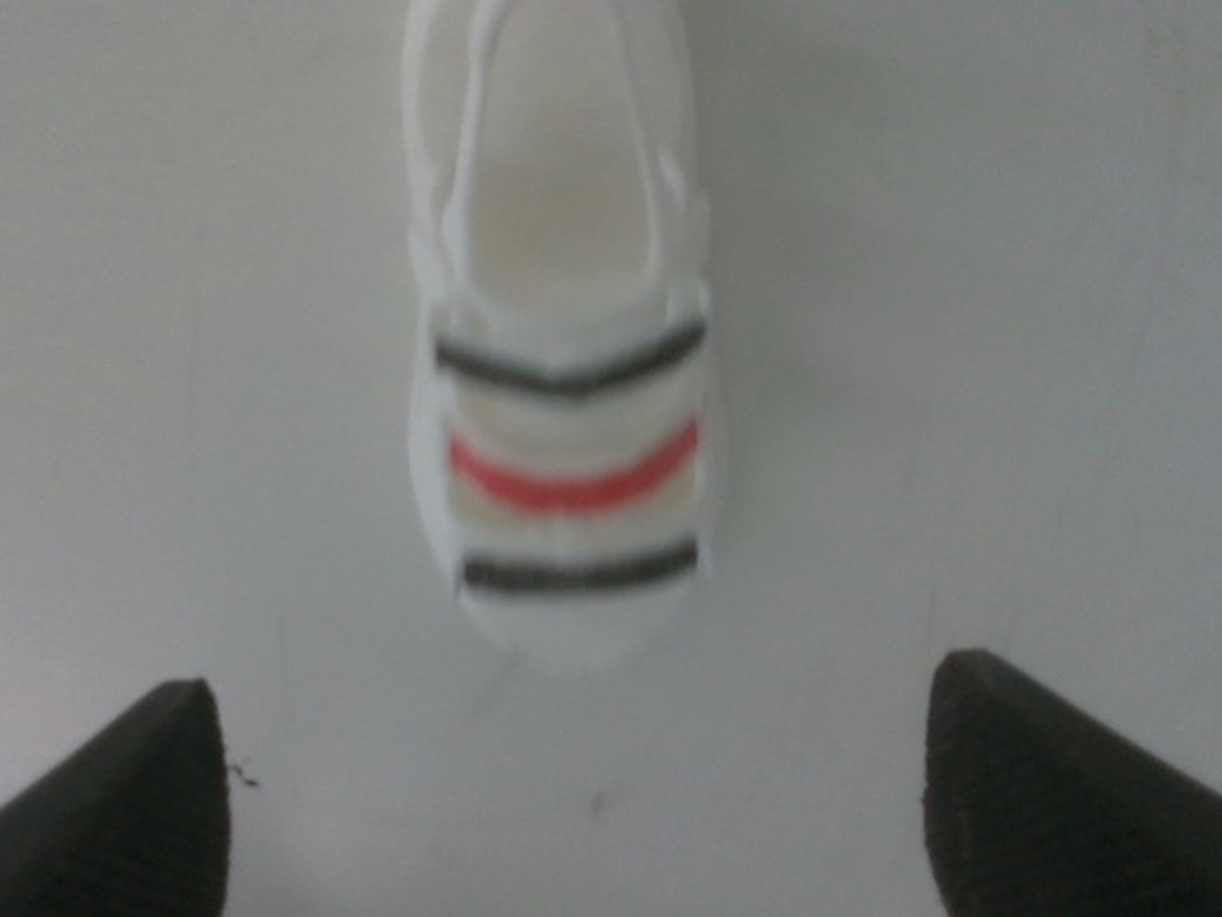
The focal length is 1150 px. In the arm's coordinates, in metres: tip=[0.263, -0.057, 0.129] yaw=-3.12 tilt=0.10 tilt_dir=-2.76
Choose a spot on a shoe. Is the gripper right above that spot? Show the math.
Shoe: at (566, 406)
Going straight down, the gripper lands at: (535, 516)
Offset right in the image ≈ 0.005 m
Offset up in the image ≈ 0.019 m
Image right, in the arm's axes = (cos(yaw), sin(yaw)) = (cos(-3.12), sin(-3.12)) = (-1.000, -0.022)
Image up, in the arm's axes = (-sin(yaw), cos(yaw)) = (0.022, -1.000)
Move = offset right × image right + offset up × image up = 0.005 × (-1.000, -0.022) + 0.019 × (0.022, -1.000) = (-0.005, -0.019) m
Target = tip + move = (0.263, -0.057) + (-0.005, -0.019) = (0.258, -0.076) m
Distance to move = √((-0.005)² + (-0.019)²) = 0.01965 m
Lined up (within 0.02 m)? 0.01965 < 0.02, so yes
